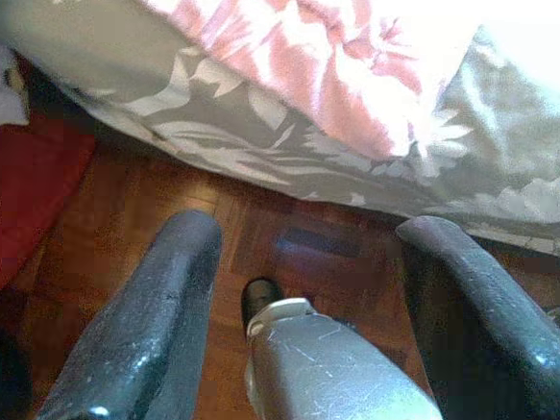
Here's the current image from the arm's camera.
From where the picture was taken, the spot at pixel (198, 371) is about 76 mm away.
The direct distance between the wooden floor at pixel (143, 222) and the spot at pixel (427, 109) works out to 529 mm.
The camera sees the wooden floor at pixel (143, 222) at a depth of 653 mm.
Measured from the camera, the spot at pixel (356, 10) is 213 mm away.
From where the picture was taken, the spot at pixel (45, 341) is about 642 mm away.
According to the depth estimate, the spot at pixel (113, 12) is 234 mm from the camera.
